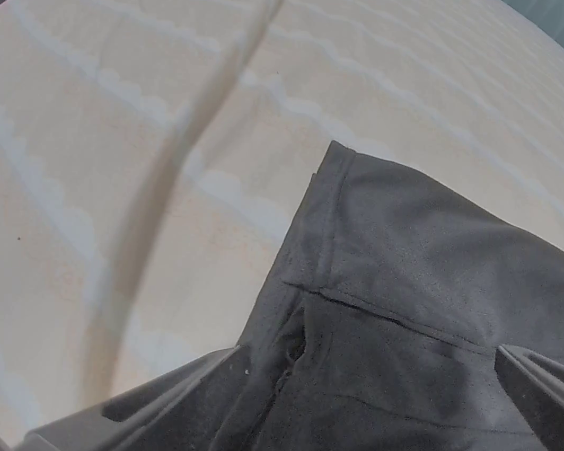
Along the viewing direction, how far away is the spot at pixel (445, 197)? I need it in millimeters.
141 millimeters

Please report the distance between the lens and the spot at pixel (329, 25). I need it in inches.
9.3 inches

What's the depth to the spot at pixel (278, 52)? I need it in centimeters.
20.5 centimeters

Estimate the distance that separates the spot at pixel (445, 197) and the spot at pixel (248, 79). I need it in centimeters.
15.6 centimeters

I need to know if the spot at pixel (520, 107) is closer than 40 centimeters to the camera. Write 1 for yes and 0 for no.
1

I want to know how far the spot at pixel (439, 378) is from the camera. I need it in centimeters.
10.5 centimeters

